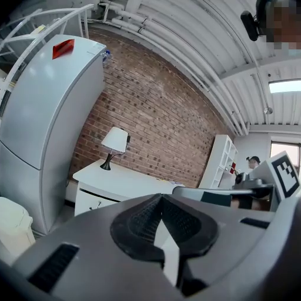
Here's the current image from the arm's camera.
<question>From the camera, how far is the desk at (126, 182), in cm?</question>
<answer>Around 69.1 centimetres</answer>
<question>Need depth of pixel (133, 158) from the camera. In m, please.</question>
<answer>Around 1.149 metres</answer>
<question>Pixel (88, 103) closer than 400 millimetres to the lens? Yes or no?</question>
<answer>No</answer>
